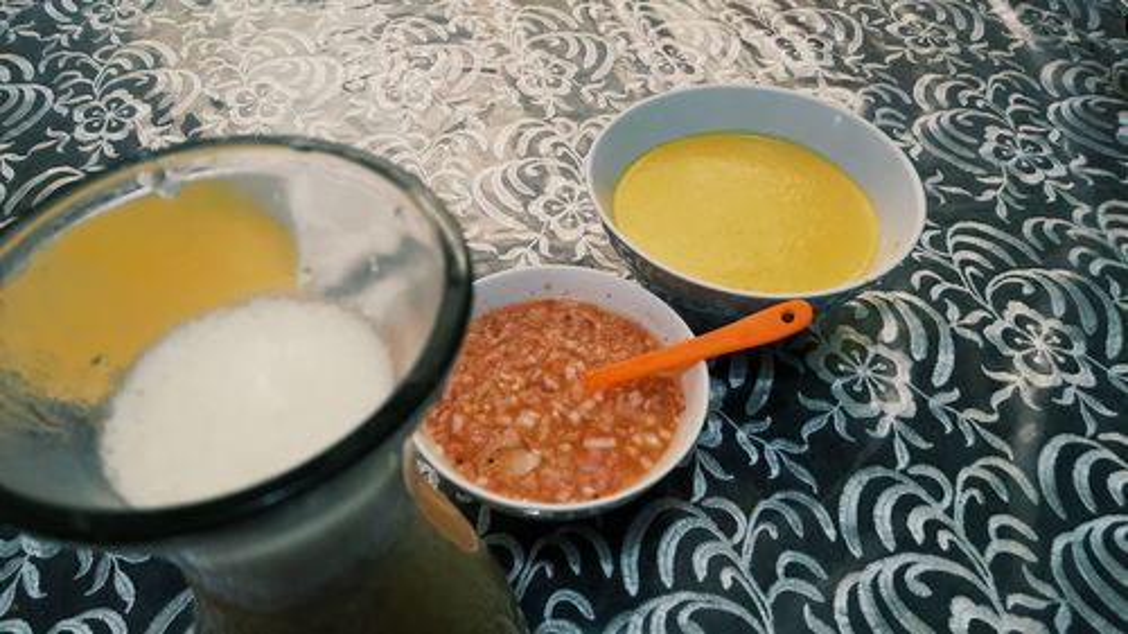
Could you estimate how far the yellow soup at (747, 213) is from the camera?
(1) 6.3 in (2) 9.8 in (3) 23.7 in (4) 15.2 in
3
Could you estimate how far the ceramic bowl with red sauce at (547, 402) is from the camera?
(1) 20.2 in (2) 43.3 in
1
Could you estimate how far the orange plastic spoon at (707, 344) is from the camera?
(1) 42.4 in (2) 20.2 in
2
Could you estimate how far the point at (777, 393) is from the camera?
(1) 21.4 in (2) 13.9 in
1
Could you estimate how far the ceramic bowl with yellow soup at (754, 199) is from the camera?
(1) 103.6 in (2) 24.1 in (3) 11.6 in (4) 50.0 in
2
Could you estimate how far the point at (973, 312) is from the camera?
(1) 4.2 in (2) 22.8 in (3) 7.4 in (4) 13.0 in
2
